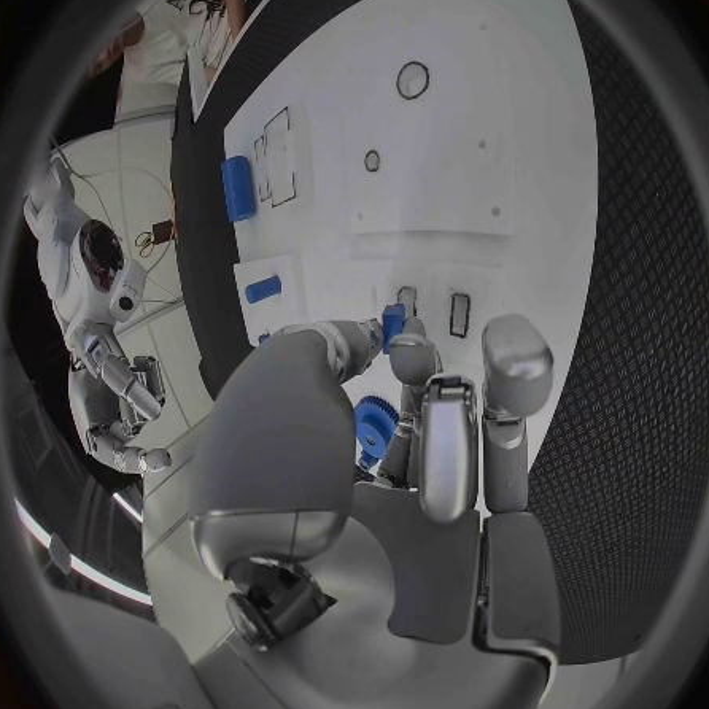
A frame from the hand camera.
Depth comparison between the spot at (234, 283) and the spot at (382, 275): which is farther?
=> spot at (234, 283)
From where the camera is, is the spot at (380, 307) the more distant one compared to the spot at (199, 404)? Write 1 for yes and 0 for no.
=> 0
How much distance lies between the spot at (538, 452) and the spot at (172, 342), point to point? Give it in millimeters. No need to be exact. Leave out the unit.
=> 1520
